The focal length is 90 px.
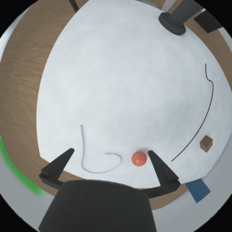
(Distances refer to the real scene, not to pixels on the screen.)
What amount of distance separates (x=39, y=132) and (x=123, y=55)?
1.038 ft

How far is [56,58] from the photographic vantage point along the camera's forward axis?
144 mm

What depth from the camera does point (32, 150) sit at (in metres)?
1.166

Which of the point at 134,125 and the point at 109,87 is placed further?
the point at 134,125

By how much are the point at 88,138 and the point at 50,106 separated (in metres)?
0.131

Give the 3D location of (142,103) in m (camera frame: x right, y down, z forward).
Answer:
(0.057, -0.026, 0.177)

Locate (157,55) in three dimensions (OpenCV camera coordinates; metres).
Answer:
(0.094, -0.138, 0.148)

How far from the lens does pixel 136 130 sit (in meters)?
0.193

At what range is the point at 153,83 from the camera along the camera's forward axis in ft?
0.544

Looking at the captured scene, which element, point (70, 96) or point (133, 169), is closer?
point (70, 96)

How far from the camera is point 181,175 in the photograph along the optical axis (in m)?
0.265

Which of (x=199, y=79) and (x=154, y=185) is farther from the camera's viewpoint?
(x=154, y=185)

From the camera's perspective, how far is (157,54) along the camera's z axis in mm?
147

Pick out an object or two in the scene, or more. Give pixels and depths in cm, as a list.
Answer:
- ball (139, 158): 17.5 cm
- block (206, 143): 18.3 cm

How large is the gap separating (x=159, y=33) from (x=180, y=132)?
278 millimetres

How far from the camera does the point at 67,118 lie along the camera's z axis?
0.184 meters

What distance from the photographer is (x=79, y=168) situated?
0.746ft

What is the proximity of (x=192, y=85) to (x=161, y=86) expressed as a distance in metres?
0.109
